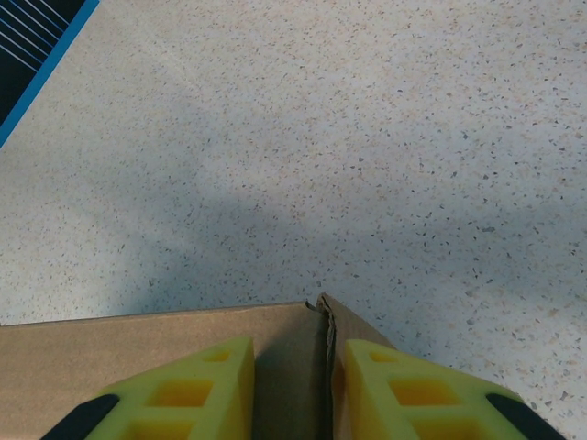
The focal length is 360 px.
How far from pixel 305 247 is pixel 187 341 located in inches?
7.26

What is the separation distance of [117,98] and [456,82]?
0.424 m

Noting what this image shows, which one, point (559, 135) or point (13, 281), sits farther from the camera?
point (13, 281)

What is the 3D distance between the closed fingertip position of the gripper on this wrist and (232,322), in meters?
0.022

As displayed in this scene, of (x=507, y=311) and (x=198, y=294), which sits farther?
(x=198, y=294)

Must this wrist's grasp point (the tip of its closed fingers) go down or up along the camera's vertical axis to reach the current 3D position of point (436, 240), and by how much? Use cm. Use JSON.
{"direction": "up", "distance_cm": 2.3}

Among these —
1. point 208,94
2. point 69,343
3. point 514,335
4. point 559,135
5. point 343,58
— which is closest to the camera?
point 69,343

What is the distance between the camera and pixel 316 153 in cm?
31.2

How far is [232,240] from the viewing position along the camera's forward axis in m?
0.315

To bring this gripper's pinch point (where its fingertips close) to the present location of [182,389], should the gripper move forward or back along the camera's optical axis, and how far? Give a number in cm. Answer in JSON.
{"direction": "back", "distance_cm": 2.1}

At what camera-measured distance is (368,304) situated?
0.807 ft

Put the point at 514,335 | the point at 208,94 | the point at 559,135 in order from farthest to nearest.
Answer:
1. the point at 208,94
2. the point at 559,135
3. the point at 514,335

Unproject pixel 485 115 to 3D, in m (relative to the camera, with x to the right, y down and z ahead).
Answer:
(0.140, -0.080, 0.262)

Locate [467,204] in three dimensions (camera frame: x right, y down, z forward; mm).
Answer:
(118, -13, 244)

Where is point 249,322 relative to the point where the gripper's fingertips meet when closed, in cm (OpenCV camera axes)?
(-1.4, -0.7, 0.6)

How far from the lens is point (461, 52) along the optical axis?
290mm

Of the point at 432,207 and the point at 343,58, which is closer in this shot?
the point at 432,207

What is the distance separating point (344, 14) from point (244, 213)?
9.05 inches

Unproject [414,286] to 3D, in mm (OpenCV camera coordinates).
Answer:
(79, 42, 238)

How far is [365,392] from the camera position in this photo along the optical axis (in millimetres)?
68

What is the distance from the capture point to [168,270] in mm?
332

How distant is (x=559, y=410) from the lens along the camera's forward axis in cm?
18.6

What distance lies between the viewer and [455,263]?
0.233 metres

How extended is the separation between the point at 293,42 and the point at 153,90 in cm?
19.5

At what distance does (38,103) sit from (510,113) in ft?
2.215

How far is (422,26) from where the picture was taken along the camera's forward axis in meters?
0.316

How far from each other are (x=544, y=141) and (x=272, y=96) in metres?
0.237
